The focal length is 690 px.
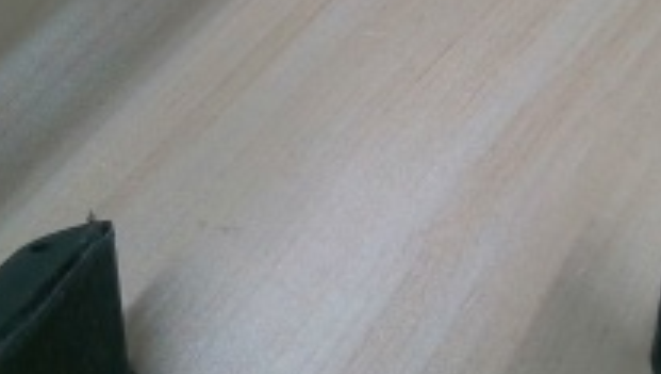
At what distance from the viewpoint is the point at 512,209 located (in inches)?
4.76

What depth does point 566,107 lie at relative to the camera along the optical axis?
0.434ft

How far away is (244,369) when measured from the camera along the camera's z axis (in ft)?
0.350

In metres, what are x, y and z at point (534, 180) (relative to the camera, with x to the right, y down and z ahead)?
(0.036, -0.001, 0.124)

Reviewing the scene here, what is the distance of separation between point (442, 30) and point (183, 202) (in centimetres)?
6.3

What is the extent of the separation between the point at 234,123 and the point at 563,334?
2.73 inches

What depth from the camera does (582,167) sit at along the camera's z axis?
0.125 metres

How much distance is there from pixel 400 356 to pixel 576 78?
67mm

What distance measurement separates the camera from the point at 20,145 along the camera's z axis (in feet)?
0.427

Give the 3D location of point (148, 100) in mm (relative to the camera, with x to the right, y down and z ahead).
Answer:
(-36, -17, 135)

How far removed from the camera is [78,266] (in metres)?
0.079

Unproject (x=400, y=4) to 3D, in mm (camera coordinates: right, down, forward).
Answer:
(15, -38, 147)

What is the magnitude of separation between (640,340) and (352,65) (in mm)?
72

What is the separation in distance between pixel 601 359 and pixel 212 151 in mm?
75

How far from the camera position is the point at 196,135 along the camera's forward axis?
130 millimetres

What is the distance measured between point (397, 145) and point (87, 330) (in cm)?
6.8

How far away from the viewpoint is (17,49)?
0.468 feet

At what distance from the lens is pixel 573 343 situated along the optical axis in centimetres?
10.8
